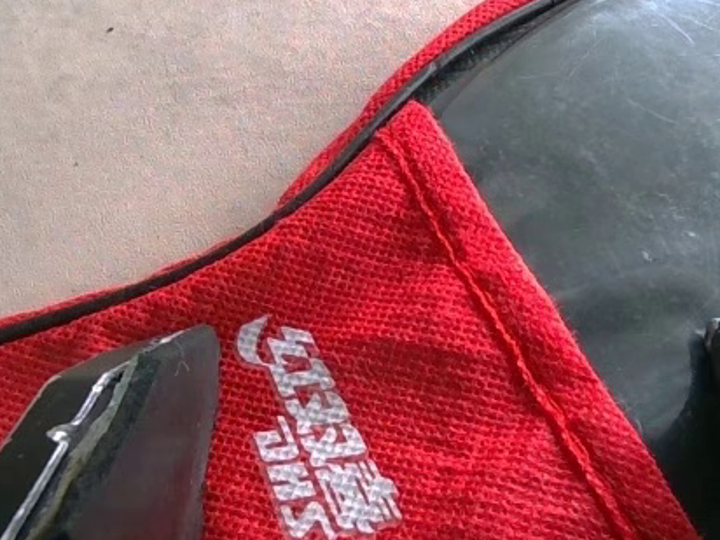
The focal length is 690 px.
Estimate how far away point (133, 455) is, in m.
0.068
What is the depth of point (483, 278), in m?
0.103
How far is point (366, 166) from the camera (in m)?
0.111
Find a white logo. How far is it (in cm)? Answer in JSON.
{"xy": [313, 439], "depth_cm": 9.7}
